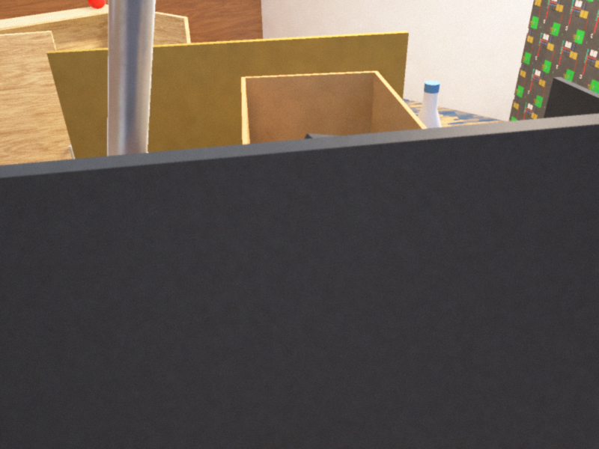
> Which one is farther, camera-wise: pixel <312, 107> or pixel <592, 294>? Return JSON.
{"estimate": "pixel <312, 107>"}
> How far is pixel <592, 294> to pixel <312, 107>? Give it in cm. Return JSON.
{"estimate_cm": 79.4}
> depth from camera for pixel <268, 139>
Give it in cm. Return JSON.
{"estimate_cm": 118.2}
